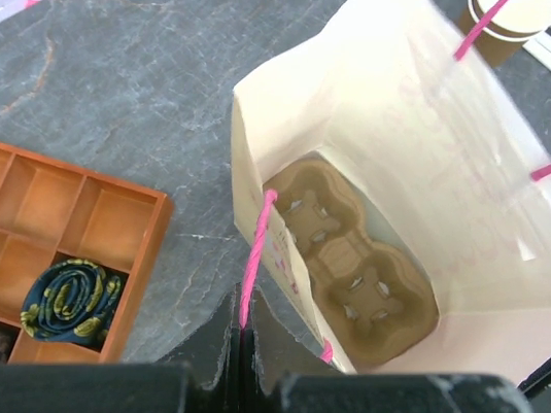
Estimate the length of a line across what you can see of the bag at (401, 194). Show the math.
Actual span ≈ 23.1 cm
Edges: (284, 54), (541, 362)
Apparent span = √((541 - 284)² + (362 - 54)²) = 401 px
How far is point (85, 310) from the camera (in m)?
0.389
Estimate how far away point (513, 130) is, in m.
0.225
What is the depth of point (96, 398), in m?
0.032
